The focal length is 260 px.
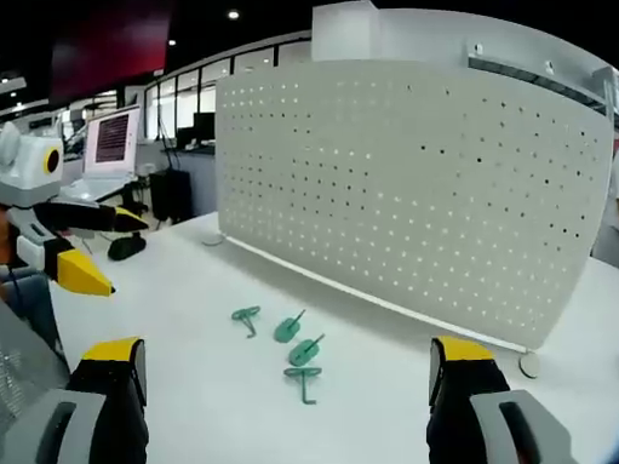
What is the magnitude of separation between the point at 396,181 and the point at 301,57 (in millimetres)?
3757

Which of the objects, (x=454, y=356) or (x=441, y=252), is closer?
(x=454, y=356)

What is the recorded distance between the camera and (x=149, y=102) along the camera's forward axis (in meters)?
4.671

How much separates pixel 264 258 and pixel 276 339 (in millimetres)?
224

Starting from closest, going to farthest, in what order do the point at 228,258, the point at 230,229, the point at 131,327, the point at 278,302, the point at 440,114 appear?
the point at 440,114, the point at 131,327, the point at 278,302, the point at 228,258, the point at 230,229

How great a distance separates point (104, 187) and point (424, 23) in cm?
304.7

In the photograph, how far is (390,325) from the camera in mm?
364

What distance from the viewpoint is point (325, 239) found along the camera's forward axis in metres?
0.434

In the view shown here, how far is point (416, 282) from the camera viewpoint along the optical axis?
1.195 ft

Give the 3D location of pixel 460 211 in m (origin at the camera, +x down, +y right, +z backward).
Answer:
(-0.025, 0.202, -0.297)

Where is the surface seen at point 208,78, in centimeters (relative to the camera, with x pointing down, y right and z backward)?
(-310.4, -196.7, -418.8)

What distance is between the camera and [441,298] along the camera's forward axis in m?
0.347

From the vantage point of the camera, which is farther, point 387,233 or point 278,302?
point 278,302

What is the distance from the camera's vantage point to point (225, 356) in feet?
0.942

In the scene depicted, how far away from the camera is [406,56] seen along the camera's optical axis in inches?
82.00

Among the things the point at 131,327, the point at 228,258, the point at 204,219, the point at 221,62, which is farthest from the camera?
the point at 221,62

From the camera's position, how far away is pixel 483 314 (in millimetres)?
312

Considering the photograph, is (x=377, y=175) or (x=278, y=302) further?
(x=278, y=302)

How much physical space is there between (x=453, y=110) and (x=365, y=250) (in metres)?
0.245

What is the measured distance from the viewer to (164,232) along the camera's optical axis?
0.596 metres

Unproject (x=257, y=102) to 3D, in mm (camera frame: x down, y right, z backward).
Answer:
(-237, -92, -418)

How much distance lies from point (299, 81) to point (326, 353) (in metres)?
0.404

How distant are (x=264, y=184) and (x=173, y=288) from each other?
0.255 meters
